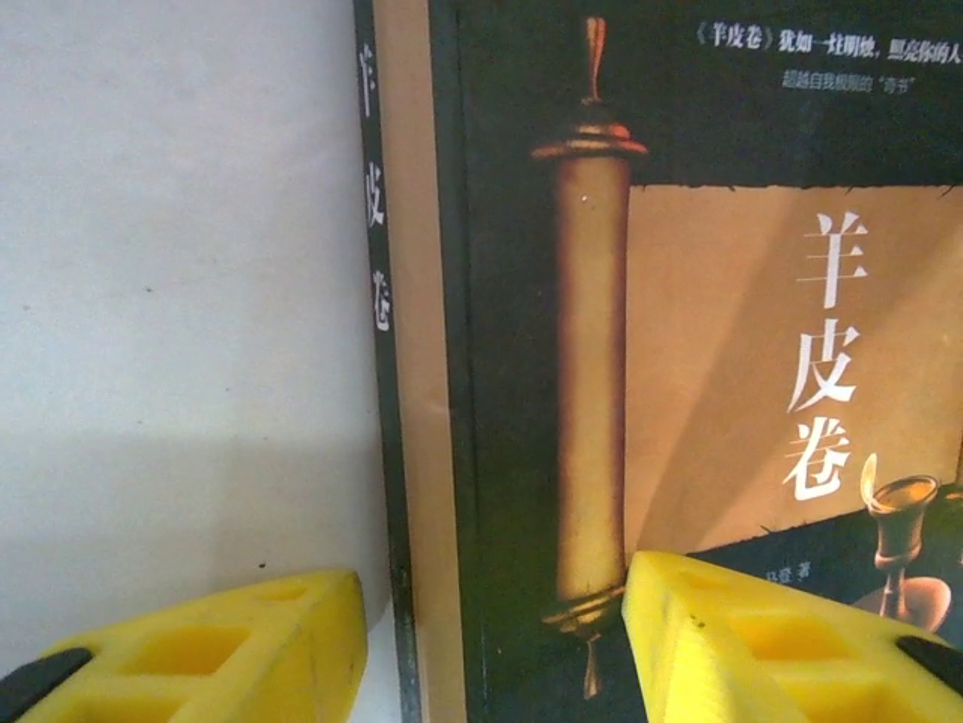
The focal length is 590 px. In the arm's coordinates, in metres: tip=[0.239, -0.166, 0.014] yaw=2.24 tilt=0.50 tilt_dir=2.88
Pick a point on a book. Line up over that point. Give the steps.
Book: pixel (667, 222)
Spot straight below the gripper: (492, 581)
Offset right in the picture ≈ 0.021 m
Offset up in the picture ≈ 0.055 m
Picture right, in the arm's axes = (cos(yaw), sin(yaw)) = (cos(2.24), sin(2.24)) = (-0.620, 0.784)
Picture up, in the arm's axes = (-sin(yaw), cos(yaw)) = (-0.784, -0.620)
Move = offset right × picture right + offset up × picture up = 0.021 × (-0.620, 0.784) + 0.055 × (-0.784, -0.620) = (-0.056, -0.018) m
Goal = tip + move = (0.239, -0.166) + (-0.056, -0.018) = (0.183, -0.184) m
Distance to move = √((-0.056)² + (-0.018)²) = 0.059 m
Lined up already (within 0.02 m)? 0.059 ≥ 0.02, so no
